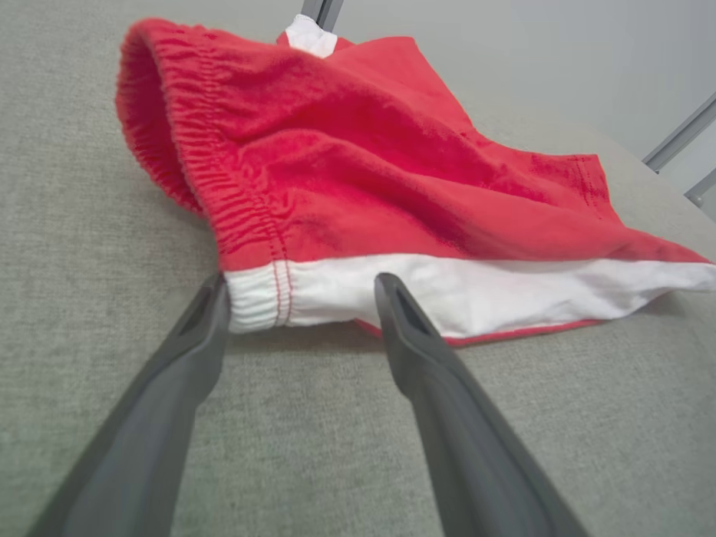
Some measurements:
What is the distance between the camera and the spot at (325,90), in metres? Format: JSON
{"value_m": 0.127}
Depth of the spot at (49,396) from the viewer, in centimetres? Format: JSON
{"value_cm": 8.9}
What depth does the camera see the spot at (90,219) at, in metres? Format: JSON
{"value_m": 0.120}
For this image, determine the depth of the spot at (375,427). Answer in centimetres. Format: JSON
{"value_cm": 12.6}
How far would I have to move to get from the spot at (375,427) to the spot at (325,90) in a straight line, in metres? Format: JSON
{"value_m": 0.115}
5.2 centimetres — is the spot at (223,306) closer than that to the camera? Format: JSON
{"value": false}
